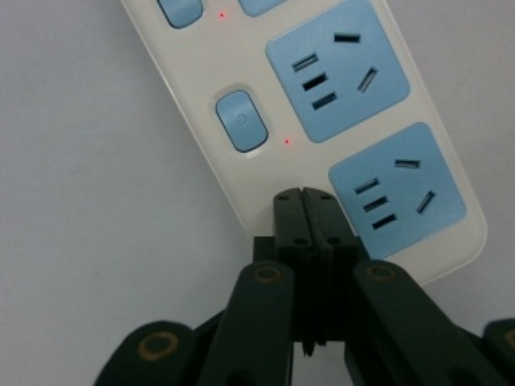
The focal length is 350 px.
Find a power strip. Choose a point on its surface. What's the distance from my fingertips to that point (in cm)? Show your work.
Where the fingertips would meet: pixel (303, 216), depth ~ 11.4 cm
Power strip: pixel (292, 76), depth ~ 10.6 cm
Ahead = object depth - fingertip depth = 10.6 - 11.4 = -0.8 cm
Right of the fingertips ~ -0.4 cm
Down from the fingertips ~ -4.3 cm
Distance = sqrt(ahead**2 + right**2 + down**2) = sqrt((-0.8)**2 + (-0.4)**2 + (-4.3)**2) = 4.4 cm
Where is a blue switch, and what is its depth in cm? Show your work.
Position in the image: (237, 110)
Edge pixels: (229, 96), (255, 147)
Size in pixels = sqrt((255 - 229)**2 + (147 - 96)**2) = 57 px
Physical size ~ 1.8 cm
Depth = focal length * physical size / size in pixels = 350 * 1.8 / 57 = 11.1 cm
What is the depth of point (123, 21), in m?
0.133
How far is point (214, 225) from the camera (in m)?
0.141
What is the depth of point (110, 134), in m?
0.137
